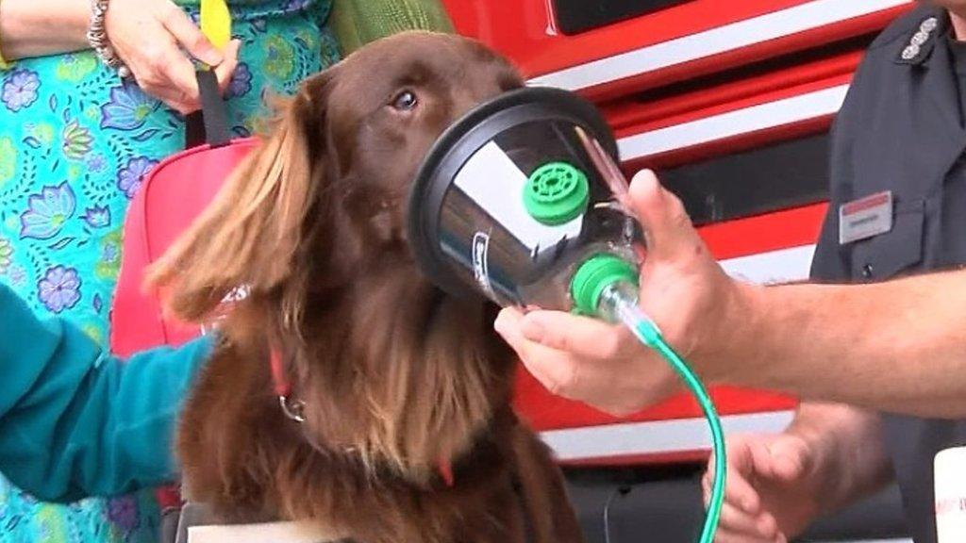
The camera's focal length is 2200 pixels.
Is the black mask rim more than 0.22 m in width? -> No.
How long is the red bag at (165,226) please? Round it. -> Approximately 0.4 m.
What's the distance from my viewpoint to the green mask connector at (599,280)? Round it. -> Approximately 1.2 m.
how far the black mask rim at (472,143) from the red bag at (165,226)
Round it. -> Approximately 0.6 m.
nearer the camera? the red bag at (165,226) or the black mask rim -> The black mask rim.
